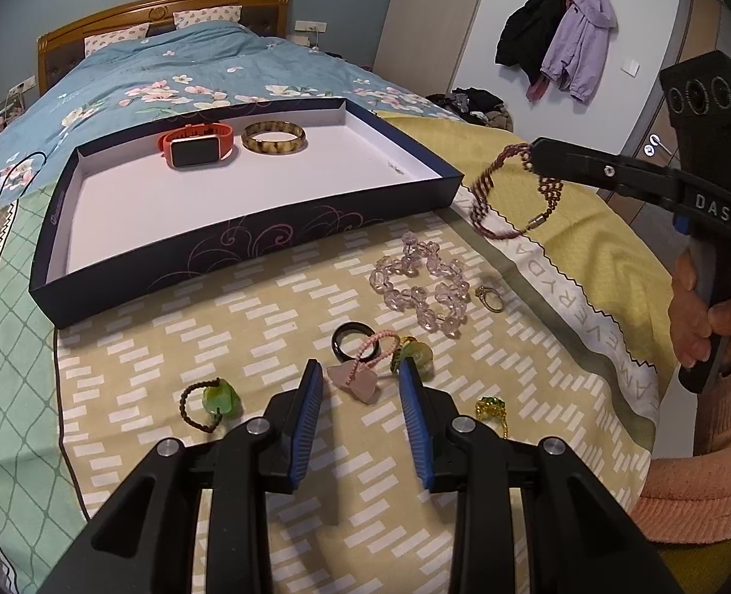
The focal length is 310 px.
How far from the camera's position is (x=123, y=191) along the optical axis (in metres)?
0.174

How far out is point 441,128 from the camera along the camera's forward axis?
382 mm

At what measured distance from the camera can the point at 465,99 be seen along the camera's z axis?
4.586 feet

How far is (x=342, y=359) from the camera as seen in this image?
138 millimetres

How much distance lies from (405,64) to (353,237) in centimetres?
244.9

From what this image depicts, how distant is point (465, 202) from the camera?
260 mm

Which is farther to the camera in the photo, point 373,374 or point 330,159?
point 330,159

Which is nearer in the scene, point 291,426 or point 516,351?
point 291,426

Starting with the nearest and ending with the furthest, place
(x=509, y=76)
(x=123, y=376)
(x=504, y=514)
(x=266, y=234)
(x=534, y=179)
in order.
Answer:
(x=504, y=514)
(x=123, y=376)
(x=266, y=234)
(x=534, y=179)
(x=509, y=76)

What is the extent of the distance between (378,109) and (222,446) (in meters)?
0.779

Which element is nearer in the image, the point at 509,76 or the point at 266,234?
the point at 266,234

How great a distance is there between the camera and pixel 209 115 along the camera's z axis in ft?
0.754

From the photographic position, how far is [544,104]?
1.218 meters

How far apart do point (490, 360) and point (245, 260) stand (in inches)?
5.74

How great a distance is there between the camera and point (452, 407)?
91 millimetres

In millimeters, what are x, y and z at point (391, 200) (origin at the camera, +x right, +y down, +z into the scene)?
(17, -64, 196)

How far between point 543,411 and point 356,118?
0.324 metres

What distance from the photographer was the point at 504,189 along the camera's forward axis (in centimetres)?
30.5

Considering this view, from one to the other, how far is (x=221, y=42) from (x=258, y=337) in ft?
5.868

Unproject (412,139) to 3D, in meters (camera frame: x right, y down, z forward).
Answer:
(0.044, -0.144, 0.255)

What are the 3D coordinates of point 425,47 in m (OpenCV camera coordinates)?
(0.447, -1.803, 1.652)

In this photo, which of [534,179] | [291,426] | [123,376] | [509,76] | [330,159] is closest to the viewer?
[291,426]

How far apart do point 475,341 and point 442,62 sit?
223.4 centimetres
